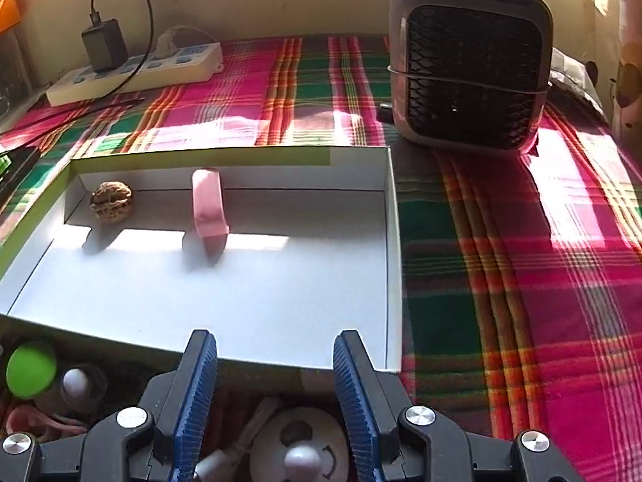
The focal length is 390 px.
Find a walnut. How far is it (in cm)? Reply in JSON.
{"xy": [112, 201], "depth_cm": 25.8}
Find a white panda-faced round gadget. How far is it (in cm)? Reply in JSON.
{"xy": [300, 452], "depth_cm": 12.9}
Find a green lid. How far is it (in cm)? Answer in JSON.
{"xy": [34, 363], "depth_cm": 16.2}
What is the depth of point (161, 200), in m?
0.278
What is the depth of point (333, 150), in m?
0.237
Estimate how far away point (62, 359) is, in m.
0.184
